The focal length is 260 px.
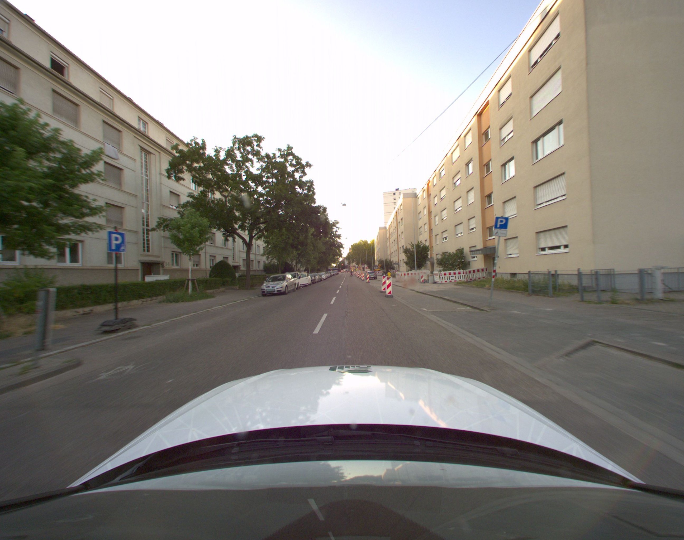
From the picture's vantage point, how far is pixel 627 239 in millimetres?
11680

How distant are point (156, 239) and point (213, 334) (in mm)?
23082

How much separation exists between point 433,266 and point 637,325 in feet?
117

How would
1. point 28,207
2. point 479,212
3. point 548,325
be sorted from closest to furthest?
1. point 548,325
2. point 28,207
3. point 479,212

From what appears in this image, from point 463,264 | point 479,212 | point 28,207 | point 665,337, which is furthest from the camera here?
point 463,264

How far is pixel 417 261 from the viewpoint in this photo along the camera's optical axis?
33955 millimetres

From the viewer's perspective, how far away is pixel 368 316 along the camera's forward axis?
8.63m

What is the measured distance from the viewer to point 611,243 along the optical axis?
38.6 feet

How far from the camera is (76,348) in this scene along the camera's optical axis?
229 inches

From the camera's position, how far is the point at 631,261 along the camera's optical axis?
11.7 m

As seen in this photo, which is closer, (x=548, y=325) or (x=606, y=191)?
(x=548, y=325)

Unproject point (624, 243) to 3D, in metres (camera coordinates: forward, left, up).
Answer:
(11.70, -12.68, 1.14)

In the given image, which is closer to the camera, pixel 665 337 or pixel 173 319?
pixel 665 337

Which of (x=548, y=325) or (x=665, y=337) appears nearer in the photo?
(x=665, y=337)

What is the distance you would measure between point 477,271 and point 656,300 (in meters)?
13.9

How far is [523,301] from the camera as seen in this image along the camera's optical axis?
10.1 meters

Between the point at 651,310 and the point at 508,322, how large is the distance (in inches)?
168

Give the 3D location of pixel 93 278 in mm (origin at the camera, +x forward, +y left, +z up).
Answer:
(17607, 17460, -667)

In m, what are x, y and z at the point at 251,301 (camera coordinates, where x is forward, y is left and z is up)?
(14.41, 5.35, -1.85)

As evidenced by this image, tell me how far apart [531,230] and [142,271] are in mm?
30372

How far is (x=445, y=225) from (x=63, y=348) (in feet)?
111

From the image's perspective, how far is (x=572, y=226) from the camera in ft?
42.5

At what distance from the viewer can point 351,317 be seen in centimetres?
869
